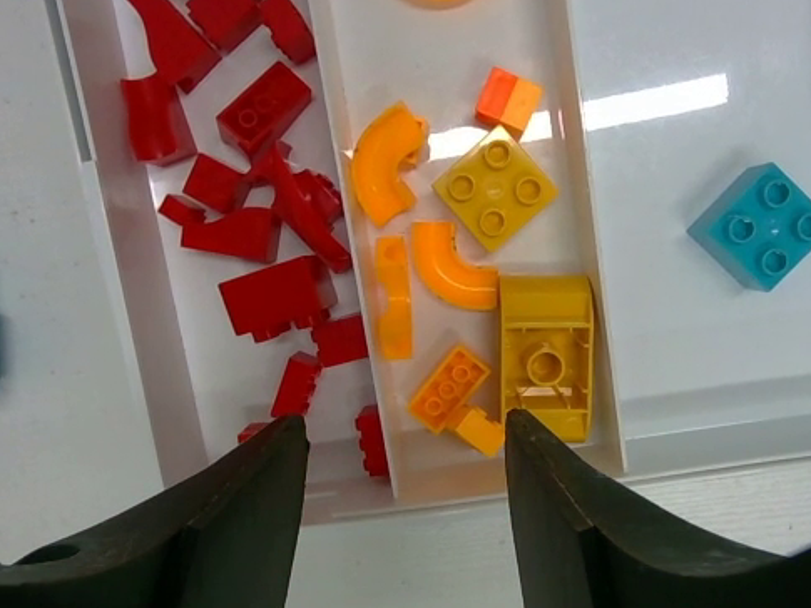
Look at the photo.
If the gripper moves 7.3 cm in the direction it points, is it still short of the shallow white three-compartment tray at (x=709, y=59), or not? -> yep
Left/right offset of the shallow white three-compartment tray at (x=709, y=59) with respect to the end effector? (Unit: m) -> 0.106 to the right
